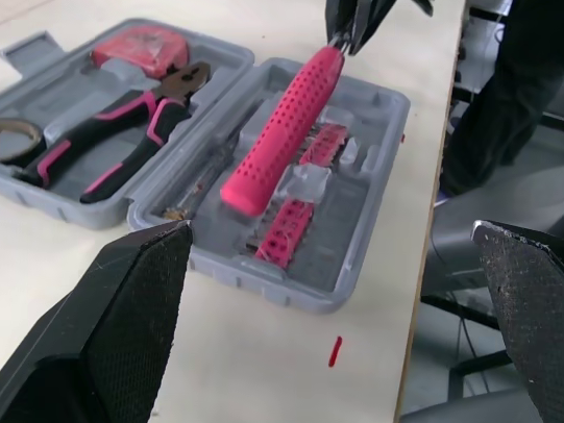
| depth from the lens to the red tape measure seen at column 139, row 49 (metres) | 0.311 |
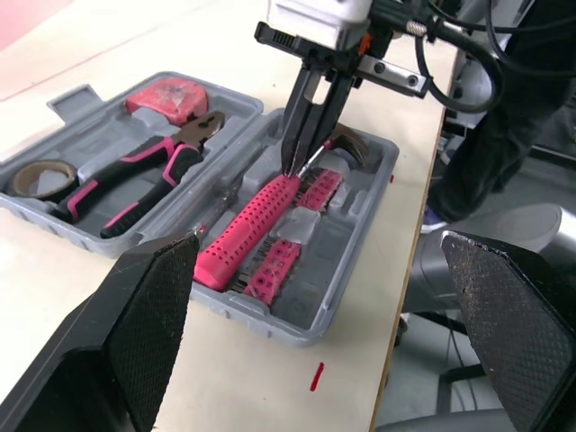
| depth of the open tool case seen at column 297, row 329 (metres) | 0.179 |
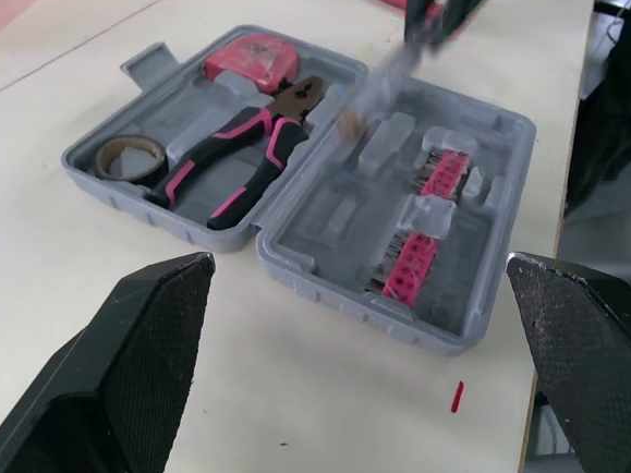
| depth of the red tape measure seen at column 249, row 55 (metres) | 0.318 |
